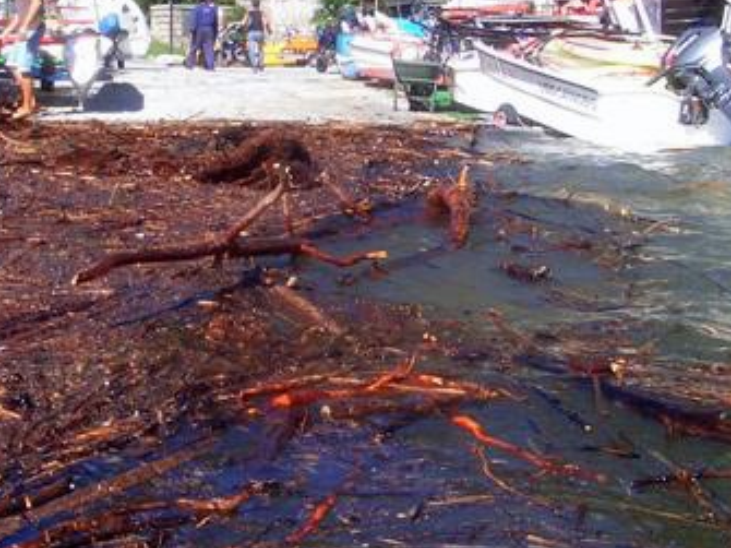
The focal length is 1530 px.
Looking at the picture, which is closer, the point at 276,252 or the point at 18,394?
the point at 18,394

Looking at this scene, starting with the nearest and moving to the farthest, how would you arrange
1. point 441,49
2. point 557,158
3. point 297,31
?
point 557,158
point 441,49
point 297,31

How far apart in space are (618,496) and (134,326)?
240 centimetres

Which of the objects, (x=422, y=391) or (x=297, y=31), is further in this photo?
(x=297, y=31)

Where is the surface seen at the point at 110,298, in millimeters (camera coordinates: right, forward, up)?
(-1175, 7002, -111)

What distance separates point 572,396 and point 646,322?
1.34m

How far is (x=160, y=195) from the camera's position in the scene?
31.8 ft

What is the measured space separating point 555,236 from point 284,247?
73.1 inches

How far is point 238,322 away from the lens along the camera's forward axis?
6653 millimetres

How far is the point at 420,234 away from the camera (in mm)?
9072

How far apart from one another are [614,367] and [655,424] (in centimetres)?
63

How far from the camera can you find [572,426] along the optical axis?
18.6 ft

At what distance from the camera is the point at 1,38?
1463cm

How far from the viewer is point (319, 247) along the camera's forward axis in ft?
27.9

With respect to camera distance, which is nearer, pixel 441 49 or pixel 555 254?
pixel 555 254

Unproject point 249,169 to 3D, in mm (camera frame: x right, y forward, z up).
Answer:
(-801, 10541, 725)

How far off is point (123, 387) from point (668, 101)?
29.0ft

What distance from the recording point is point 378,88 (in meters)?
20.7

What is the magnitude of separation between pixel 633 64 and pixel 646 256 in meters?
7.06

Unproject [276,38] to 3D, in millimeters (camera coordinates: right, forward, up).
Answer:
(-2294, 38950, 6056)

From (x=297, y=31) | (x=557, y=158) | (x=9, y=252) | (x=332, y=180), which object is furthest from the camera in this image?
(x=297, y=31)

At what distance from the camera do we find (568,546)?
4.66 m

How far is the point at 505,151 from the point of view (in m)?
13.1
